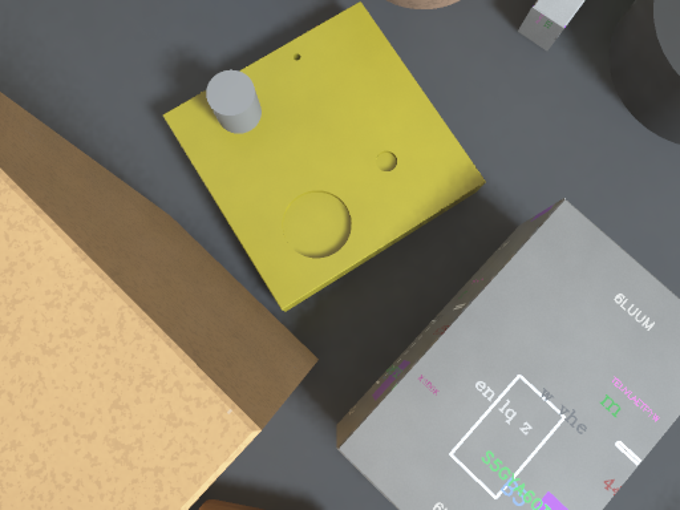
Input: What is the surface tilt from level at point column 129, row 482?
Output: 0°
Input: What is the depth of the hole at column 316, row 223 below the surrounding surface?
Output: 0.4 centimetres
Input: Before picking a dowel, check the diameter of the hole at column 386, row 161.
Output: 1.2 centimetres
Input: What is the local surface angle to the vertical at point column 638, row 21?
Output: 0°
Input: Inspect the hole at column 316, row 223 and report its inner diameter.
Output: 3.9 centimetres
